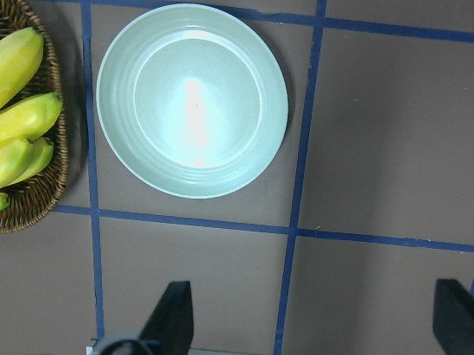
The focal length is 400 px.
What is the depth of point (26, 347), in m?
0.550
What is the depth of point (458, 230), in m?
0.484
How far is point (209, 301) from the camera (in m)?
0.521
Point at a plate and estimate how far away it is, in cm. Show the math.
Position in the image: (192, 97)
Edges: (121, 31), (262, 171)
Apparent span = sqrt((262 - 121)**2 + (171 - 31)**2) = 199 px
Actual span ~ 19.5 cm
Depth = focal length * actual span / apparent span = 400 * 19.5 / 199 = 39.2 cm
